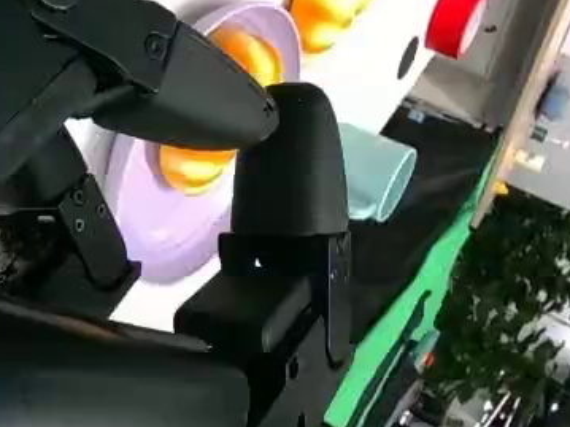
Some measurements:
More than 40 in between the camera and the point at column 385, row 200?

No.

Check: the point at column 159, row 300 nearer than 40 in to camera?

Yes.

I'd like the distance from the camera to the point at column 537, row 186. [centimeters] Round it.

Close to 273 cm.

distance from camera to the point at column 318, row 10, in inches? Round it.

Roughly 18 in from the viewpoint.

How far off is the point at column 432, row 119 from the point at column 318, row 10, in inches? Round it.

Roughly 35 in in a straight line.

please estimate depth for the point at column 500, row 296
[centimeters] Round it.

397 cm from the camera.

